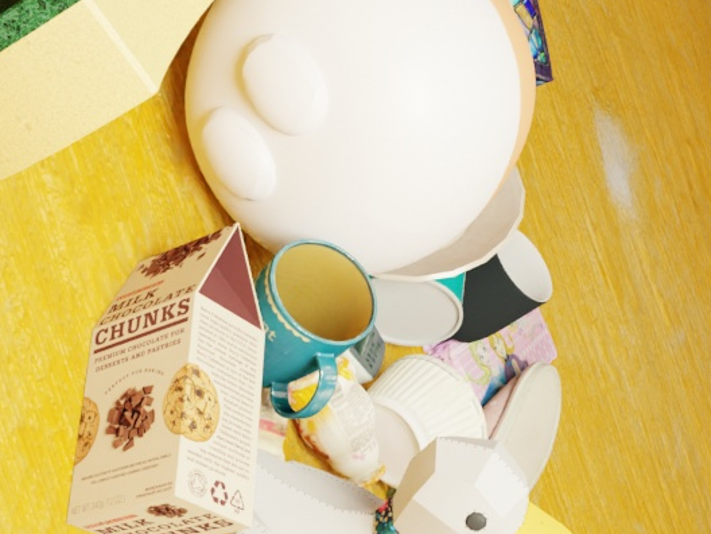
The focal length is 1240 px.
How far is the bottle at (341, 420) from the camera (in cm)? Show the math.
Endpoints: (314, 372), (361, 484)
Physical size ≈ 9.7 cm
Size in pixels = √((361 − 314)² + (484 − 372)²) = 121 px
Depth = focal length × physical size / size in pixels = 1240 × 9.7 / 121 = 99.4 cm
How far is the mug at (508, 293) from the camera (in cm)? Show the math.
Endpoints: (452, 339), (544, 259)
Physical size ≈ 11.8 cm
Size in pixels = √((544 − 452)² + (339 − 259)²) = 122 px
Depth = focal length × physical size / size in pixels = 1240 × 11.8 / 122 = 119.9 cm
